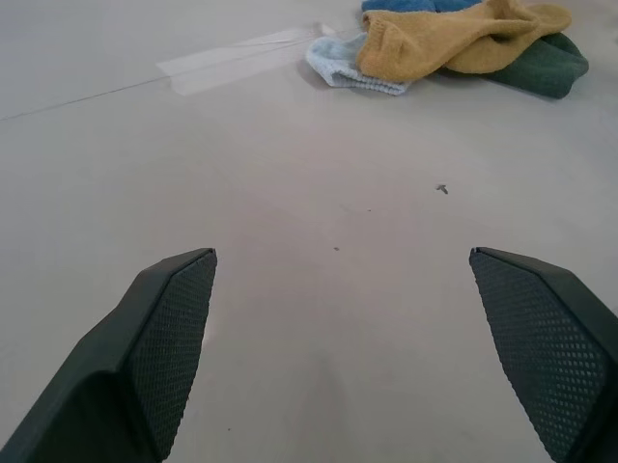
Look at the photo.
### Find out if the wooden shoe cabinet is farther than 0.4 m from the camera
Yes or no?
Wooden shoe cabinet not visible.

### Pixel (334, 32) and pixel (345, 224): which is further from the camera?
Pixel (334, 32).

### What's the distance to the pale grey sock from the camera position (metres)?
0.317 m.

